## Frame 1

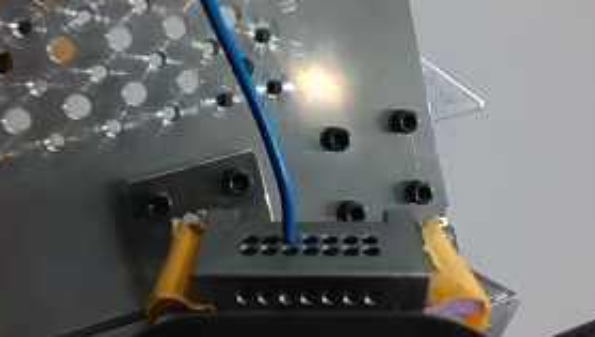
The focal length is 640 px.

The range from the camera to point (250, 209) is 23.9 cm.
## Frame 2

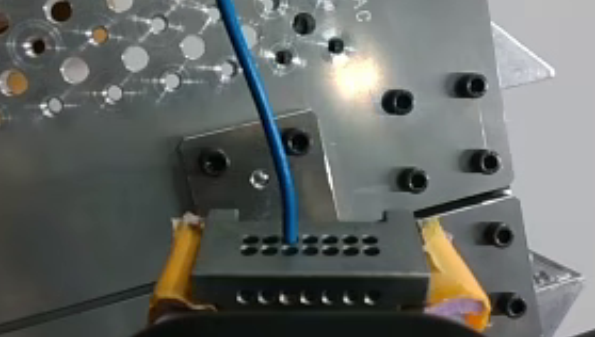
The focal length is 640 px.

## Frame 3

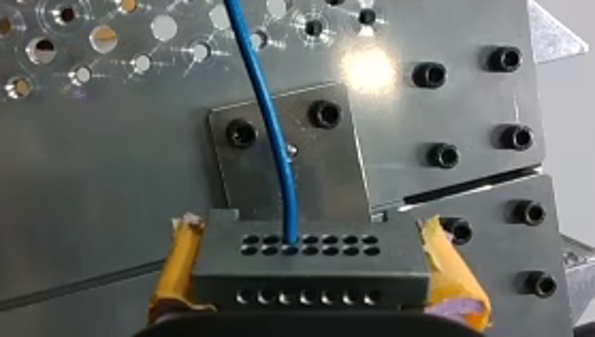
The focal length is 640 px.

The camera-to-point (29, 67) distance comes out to 20.8 cm.
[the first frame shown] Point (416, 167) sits 26.1 cm from the camera.
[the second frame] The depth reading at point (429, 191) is 24.7 cm.
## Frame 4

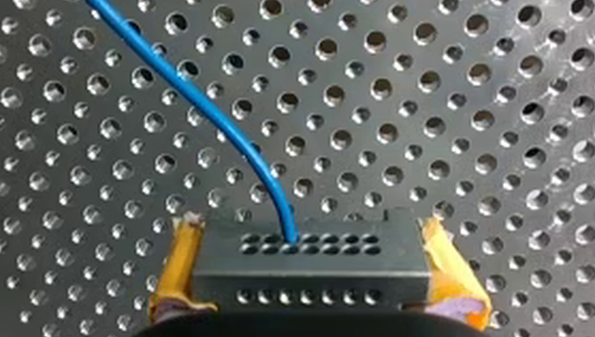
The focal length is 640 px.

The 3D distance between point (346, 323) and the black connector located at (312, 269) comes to 2.7 cm.
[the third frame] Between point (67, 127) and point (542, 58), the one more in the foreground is point (67, 127).
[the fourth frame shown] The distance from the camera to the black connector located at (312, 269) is 11.0 cm.
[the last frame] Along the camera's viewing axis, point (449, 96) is 26.8 cm out.
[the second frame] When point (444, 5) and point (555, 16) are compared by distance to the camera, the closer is point (444, 5).
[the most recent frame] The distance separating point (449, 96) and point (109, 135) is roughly 15.0 cm.
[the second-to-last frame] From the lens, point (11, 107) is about 20.9 cm away.
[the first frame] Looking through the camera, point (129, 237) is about 23.4 cm away.
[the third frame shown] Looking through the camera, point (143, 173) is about 22.0 cm away.
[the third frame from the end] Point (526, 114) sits 29.2 cm from the camera.
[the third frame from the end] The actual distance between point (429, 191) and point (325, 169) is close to 4.5 cm.
